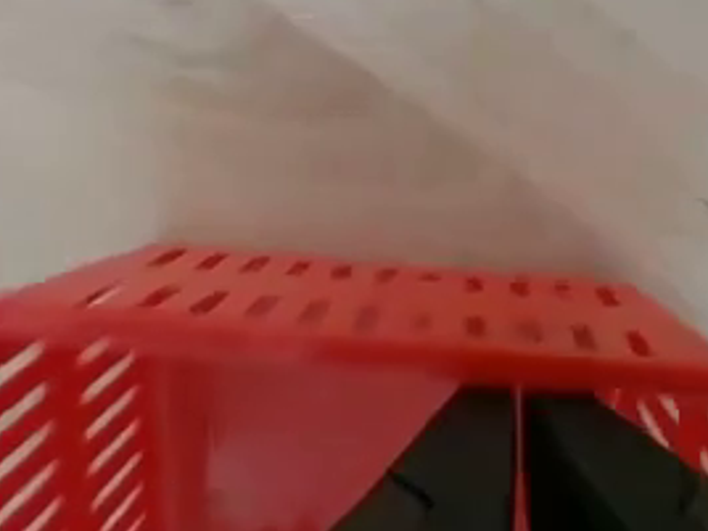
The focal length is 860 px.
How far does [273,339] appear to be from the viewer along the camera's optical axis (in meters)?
0.101

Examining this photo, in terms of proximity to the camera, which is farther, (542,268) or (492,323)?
(542,268)

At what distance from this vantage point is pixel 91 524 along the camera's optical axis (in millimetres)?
151

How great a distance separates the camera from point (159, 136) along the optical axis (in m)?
0.154

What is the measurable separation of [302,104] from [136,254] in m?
0.041

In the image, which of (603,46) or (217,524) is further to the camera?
(217,524)

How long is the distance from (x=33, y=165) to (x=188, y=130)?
3.0 cm

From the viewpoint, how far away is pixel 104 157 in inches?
6.16

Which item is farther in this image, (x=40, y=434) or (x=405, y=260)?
(x=405, y=260)

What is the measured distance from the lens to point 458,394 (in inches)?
3.80

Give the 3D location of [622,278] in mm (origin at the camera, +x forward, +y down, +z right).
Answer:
(152, 2, 49)

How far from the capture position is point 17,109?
155 millimetres

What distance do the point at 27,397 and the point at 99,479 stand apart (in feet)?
0.091

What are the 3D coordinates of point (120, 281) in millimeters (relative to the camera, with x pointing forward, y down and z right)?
(134, 2, -35)

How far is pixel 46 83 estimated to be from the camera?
152 mm

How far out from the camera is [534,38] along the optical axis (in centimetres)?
13.8

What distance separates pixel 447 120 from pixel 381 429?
0.062 metres

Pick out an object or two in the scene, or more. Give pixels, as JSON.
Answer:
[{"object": "red mesh basket", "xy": [350, 397]}]
